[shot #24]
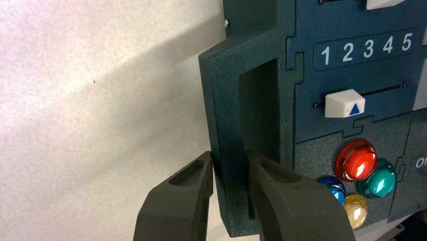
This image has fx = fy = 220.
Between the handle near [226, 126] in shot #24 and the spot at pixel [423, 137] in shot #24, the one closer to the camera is the handle near [226, 126] in shot #24.
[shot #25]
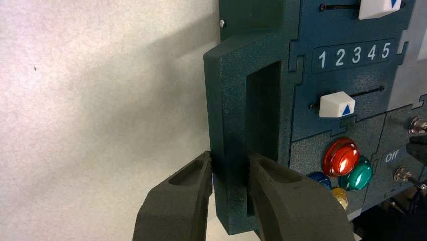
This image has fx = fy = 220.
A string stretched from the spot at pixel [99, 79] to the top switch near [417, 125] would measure 258 mm.
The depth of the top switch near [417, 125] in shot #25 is 179 mm.
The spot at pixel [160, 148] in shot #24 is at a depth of 202 mm.
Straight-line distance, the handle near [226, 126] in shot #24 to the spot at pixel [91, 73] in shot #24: 119 mm.
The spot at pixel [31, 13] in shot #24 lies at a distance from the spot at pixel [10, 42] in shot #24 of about 24 mm.
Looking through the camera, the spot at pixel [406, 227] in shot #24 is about 375 mm away.
